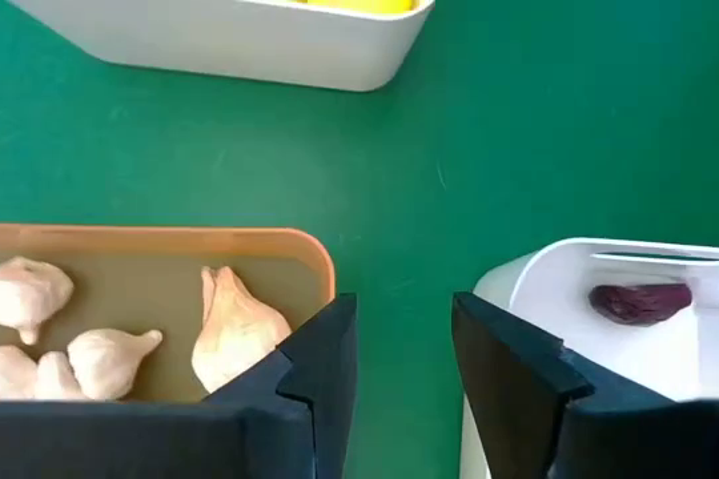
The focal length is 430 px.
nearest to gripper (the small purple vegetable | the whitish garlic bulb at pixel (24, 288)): the small purple vegetable
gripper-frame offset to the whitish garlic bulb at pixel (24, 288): 6.5 inches to the left, 1.2 inches down, 3.1 inches forward
